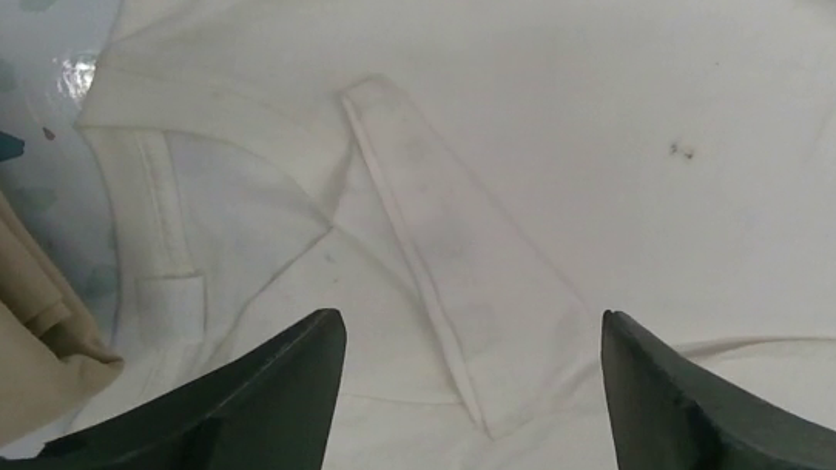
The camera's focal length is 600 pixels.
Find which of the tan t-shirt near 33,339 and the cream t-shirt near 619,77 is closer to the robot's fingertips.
the tan t-shirt

